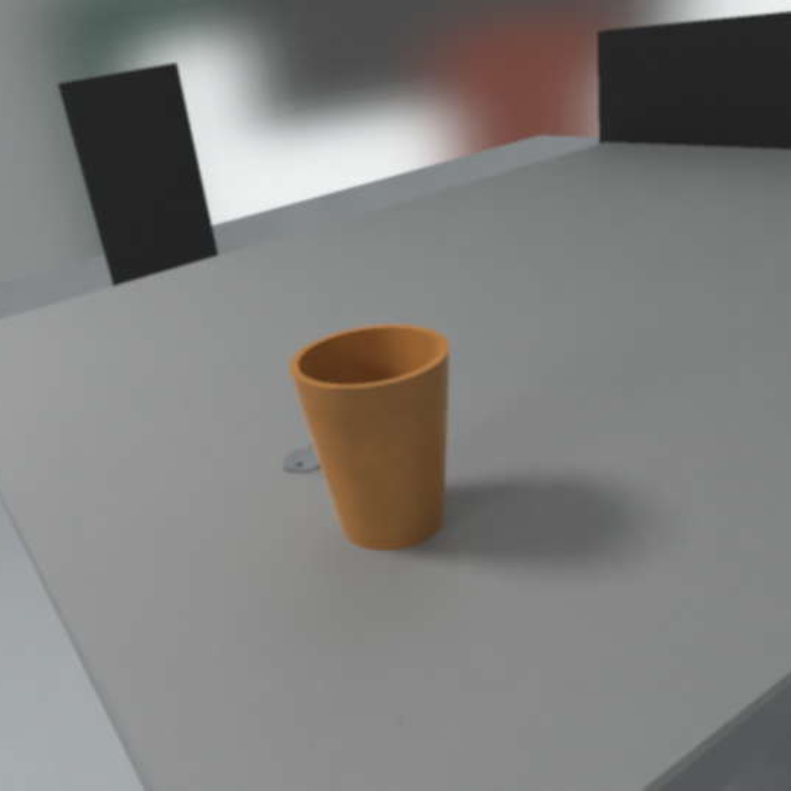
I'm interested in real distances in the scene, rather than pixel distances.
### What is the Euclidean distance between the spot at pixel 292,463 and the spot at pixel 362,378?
approx. 88 mm

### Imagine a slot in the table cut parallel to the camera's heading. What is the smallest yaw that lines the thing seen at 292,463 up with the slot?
approx. 19 deg

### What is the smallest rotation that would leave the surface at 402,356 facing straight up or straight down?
approx. 84 deg

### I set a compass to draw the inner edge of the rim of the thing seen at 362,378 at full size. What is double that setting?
approx. 65 mm

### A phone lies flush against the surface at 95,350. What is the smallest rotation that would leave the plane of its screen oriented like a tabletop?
approx. 0 deg

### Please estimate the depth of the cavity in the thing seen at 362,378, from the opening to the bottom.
approx. 85 mm

